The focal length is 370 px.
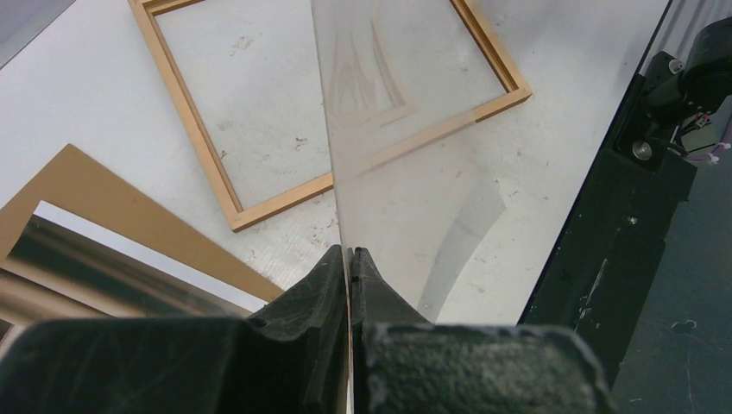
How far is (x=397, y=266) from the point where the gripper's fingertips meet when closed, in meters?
0.324

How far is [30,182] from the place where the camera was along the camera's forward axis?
42.2 cm

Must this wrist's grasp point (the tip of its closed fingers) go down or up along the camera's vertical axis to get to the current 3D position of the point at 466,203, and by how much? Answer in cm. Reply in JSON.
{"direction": "up", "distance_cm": 2.8}

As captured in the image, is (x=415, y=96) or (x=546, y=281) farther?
(x=415, y=96)

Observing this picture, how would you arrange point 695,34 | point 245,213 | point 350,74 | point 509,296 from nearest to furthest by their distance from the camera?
point 245,213, point 509,296, point 350,74, point 695,34

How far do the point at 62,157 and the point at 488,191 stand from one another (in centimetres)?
52.4

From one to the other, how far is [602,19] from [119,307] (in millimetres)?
781

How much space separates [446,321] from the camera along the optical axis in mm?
450

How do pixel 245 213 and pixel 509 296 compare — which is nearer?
pixel 245 213

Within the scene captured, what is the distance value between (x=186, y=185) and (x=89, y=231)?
4.48 inches

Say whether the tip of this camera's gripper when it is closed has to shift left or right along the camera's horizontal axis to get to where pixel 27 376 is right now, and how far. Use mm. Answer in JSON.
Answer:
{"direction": "left", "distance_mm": 23}

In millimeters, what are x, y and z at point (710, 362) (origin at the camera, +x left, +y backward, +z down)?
(-446, -475, 194)

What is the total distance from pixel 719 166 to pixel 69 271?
86.8cm

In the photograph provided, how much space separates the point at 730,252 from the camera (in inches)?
20.24

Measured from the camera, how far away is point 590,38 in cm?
57.0

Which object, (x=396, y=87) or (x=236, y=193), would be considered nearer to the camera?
(x=236, y=193)

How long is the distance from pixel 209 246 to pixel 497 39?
18.83 inches

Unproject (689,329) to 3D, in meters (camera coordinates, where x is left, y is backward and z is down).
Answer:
(-0.424, -0.482, 0.153)

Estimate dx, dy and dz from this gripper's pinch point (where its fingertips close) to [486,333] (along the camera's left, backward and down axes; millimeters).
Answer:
(-16, 117, -6)

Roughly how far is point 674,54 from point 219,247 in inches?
28.91

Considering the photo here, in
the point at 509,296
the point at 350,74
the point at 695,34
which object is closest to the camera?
the point at 509,296

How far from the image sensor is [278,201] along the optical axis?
0.443 metres

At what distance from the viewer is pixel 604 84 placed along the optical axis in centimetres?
55.4

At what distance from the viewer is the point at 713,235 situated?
1.697 feet

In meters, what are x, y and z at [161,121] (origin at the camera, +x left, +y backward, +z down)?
(0.251, -0.460, -0.112)

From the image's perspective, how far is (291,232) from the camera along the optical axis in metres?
0.451

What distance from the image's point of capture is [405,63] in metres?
0.525
